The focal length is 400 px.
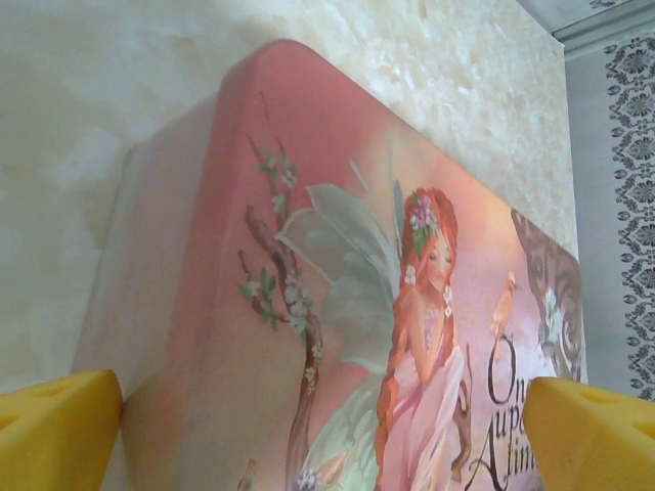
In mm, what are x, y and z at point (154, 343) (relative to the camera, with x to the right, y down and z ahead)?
(-36, 20, 87)

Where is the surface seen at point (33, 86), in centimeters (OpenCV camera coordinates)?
(-9.1, -5.2, 12.6)

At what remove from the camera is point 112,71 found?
5.63 inches

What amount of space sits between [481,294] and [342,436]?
7.9 centimetres

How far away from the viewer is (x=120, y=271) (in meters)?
0.117

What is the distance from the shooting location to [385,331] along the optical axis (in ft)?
0.351

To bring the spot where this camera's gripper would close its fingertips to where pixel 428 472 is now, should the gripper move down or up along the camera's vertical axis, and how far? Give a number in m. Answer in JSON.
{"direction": "down", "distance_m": 0.032}

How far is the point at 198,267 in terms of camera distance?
0.264ft

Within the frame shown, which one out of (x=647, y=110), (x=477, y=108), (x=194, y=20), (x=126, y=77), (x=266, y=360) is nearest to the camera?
(x=266, y=360)

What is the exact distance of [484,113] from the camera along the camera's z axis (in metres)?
0.359

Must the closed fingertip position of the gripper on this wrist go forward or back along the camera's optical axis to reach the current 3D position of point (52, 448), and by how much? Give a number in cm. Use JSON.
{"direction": "back", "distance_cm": 2.2}

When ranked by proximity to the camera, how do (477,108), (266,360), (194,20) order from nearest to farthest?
(266,360)
(194,20)
(477,108)

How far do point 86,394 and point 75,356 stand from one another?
0.059 meters

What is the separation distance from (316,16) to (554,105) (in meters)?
0.421

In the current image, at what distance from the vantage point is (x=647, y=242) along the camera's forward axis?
0.547m

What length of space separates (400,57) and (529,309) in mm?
186

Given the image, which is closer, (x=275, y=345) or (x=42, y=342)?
(x=275, y=345)

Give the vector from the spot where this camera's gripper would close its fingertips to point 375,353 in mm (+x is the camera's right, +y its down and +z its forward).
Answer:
(13, -7, 10)

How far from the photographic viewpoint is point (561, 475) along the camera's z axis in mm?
82

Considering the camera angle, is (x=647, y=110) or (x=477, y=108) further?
(x=647, y=110)

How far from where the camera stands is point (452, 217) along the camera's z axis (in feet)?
0.446

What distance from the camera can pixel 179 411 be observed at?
2.83 inches

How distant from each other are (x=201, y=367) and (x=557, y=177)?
0.542 m

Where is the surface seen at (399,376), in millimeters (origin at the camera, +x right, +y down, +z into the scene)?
(22, 35, 110)

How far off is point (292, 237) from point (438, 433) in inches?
3.15

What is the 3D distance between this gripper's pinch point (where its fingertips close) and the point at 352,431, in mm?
12

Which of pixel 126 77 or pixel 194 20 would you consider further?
pixel 194 20
